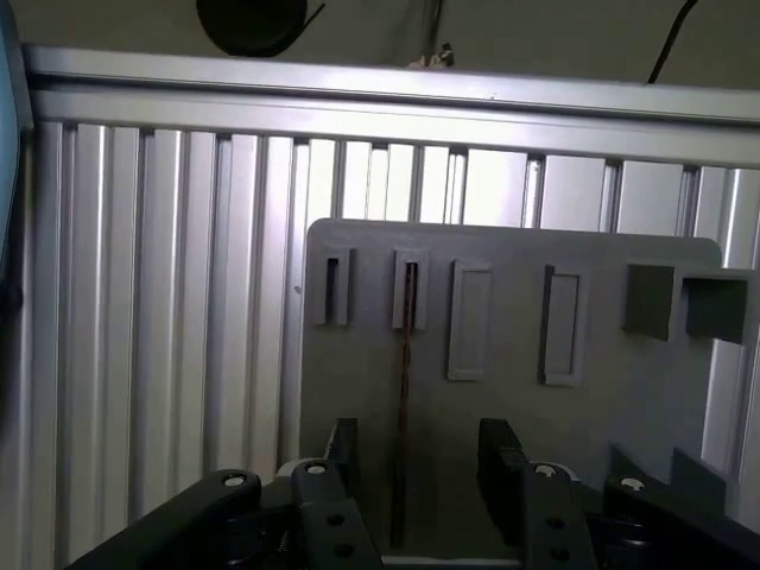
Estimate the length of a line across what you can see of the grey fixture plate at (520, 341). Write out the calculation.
Actual size: about 20.7 cm
Edges: (302, 383), (705, 403)
Size in pixels = sqrt((705 - 302)^2 + (403 - 383)^2) = 403 px
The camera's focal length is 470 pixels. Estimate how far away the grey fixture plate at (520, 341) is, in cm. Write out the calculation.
Depth = focal length * actual size / size in pixels = 470 * 20.7 / 403 = 24.1 cm
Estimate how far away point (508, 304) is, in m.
0.232
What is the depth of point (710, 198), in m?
0.236
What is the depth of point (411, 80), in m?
0.233
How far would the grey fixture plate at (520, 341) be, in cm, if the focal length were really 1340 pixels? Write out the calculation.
Depth = focal length * actual size / size in pixels = 1340 * 20.7 / 403 = 68.8 cm
